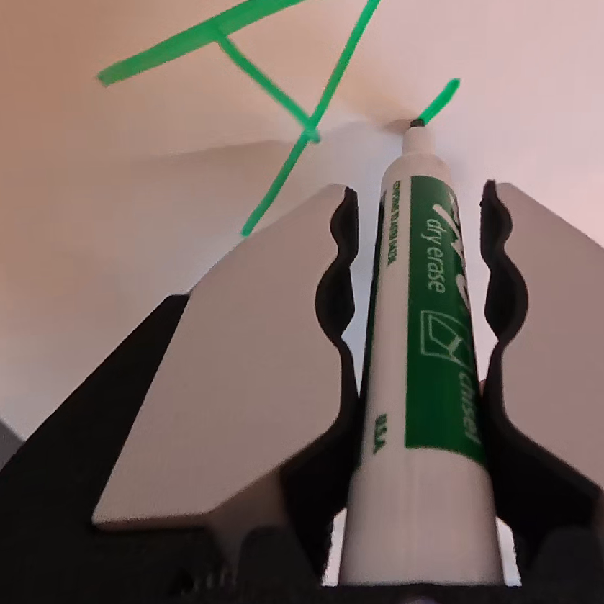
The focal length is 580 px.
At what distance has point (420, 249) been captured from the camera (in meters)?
0.098

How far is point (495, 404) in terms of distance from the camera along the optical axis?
0.241 ft

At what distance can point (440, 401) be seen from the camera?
0.244 feet

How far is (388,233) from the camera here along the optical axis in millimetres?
106

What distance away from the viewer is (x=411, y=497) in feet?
0.217

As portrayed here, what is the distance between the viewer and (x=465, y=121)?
14.6 cm

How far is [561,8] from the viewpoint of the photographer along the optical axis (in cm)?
12.9

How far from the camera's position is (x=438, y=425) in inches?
2.83
